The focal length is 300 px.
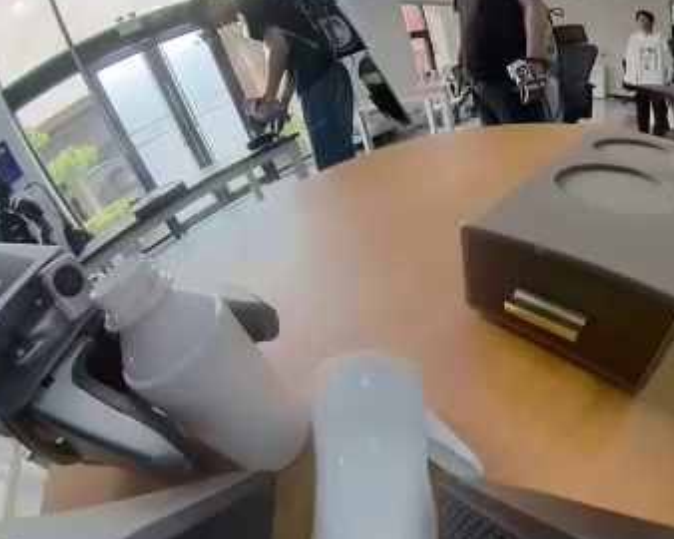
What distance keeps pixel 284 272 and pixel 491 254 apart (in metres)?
0.289

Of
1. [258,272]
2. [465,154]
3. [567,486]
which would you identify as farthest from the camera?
[465,154]

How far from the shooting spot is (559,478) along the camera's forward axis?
0.367 feet

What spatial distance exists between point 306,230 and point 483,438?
0.427 meters

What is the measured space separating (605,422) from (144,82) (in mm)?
5902

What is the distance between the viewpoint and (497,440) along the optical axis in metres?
0.144

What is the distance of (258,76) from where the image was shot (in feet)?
16.811

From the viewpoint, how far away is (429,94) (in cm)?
236.5

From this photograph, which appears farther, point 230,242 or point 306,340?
point 230,242

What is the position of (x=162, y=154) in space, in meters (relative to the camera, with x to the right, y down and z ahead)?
(-2.817, -1.924, 4.544)

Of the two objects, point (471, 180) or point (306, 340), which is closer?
point (306, 340)

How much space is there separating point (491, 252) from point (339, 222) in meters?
0.327

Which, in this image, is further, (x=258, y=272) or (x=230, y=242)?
(x=230, y=242)

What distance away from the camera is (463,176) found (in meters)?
0.496

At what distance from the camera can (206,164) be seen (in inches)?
198.03

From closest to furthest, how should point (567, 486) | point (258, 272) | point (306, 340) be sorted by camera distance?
point (567, 486) < point (306, 340) < point (258, 272)

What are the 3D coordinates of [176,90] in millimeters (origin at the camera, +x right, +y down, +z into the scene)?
(-2590, -2955, 4397)

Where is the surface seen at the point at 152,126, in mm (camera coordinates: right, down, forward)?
(-2910, -2334, 4328)

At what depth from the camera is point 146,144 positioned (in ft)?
14.241

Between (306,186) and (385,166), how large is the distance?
0.676 feet

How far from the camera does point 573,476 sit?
109 millimetres

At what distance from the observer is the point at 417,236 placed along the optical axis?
37.4 cm

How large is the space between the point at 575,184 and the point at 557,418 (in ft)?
0.617
